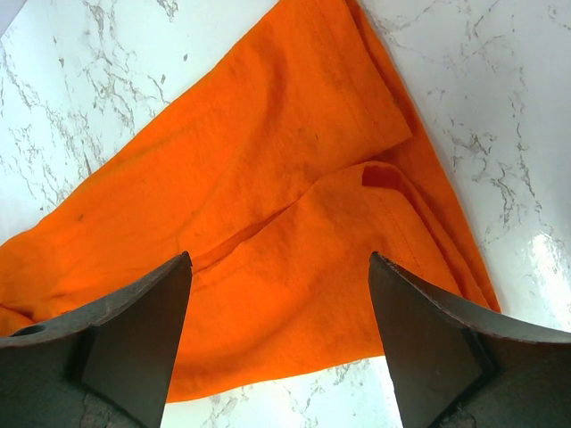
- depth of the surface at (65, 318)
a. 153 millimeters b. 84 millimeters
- b.
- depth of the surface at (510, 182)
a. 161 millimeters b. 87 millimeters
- a.
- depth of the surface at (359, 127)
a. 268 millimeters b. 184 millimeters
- b.
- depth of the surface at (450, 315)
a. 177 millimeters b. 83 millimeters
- b.
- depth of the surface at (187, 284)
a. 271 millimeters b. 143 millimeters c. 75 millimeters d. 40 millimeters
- b.
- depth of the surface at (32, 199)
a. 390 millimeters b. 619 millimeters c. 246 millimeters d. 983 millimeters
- a.
